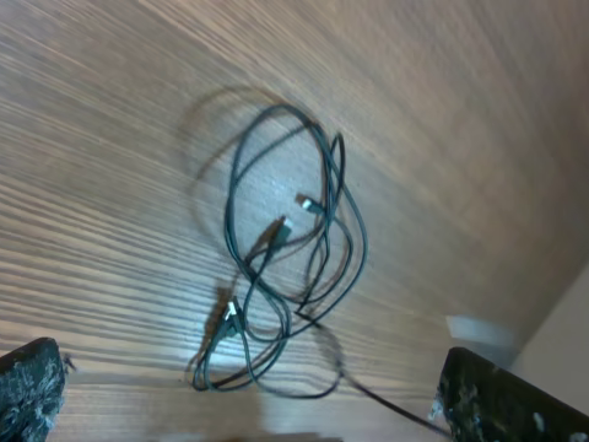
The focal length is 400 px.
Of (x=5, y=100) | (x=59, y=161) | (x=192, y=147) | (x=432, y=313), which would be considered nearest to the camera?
(x=5, y=100)

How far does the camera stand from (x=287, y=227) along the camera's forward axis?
0.344 m

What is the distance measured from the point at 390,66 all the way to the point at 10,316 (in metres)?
0.338

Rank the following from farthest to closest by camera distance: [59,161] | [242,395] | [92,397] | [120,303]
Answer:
[242,395] > [92,397] > [120,303] > [59,161]

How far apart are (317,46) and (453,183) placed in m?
0.240

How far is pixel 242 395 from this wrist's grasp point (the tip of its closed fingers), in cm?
35.4

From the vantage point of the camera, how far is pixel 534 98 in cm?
46.5

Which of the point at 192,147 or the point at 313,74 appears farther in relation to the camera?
the point at 313,74

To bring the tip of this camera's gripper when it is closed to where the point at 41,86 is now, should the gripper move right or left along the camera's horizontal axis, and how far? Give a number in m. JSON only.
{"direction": "left", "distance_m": 0.128}

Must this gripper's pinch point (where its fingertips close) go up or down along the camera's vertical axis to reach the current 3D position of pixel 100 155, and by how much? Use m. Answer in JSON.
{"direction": "up", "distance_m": 0.075}

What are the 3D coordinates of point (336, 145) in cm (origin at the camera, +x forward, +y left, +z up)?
(33.7, -3.4, 6.3)

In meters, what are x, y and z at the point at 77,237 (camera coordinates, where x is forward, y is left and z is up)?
(0.249, 0.142, -0.011)

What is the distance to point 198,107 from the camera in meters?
0.258

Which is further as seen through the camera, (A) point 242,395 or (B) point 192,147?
(A) point 242,395

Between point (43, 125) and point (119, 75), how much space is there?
5.2 cm

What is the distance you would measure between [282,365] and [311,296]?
0.088 m

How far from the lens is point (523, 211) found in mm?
567

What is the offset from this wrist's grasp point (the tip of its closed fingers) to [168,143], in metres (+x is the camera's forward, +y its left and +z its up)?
(0.162, 0.073, 0.086)

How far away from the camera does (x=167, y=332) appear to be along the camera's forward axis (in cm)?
32.2

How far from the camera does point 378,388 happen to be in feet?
1.859

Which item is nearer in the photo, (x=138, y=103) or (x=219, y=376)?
(x=138, y=103)

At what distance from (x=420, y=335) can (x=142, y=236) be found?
1.408ft

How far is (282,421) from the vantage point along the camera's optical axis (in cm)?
47.5

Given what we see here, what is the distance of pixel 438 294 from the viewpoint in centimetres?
54.0

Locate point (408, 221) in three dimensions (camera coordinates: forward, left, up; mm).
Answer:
(435, -119, -1)

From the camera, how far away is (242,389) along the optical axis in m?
0.408

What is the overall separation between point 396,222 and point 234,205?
194mm
